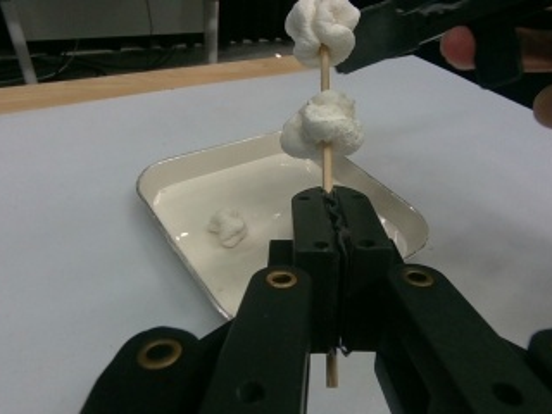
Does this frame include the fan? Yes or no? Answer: No.
The surface at column 425, row 157 is how far from the camera? Give it in meters. A rough figure will do. Answer: 0.34 m.
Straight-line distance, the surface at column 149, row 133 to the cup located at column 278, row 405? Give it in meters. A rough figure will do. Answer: I'd need a view that shows the cup, and this one doesn't.
Does the camera see the surface at column 501, row 69 from a shorter distance than the surface at column 221, row 192? Yes or no? Answer: Yes.
Can the camera see the metal tray right now? Yes or no? Answer: Yes.
